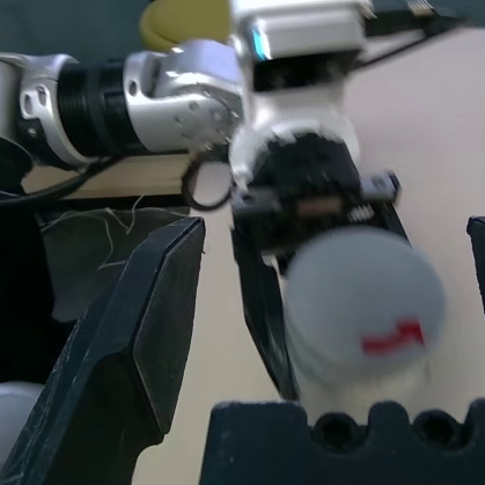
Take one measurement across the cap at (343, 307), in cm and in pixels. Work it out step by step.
True span ~ 4.8 cm
Endpoints: (285, 314), (444, 295)
Span in the image = sqrt((444 - 285)**2 + (314 - 295)**2) = 160 px
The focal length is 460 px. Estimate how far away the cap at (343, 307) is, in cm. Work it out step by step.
Depth = focal length * true span / span in the image = 460 * 4.8 / 160 = 13.8 cm
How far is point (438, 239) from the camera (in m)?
0.367
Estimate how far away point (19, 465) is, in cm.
6.0
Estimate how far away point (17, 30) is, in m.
1.209
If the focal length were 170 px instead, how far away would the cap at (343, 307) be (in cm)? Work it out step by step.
Depth = focal length * true span / span in the image = 170 * 4.8 / 160 = 5.1 cm
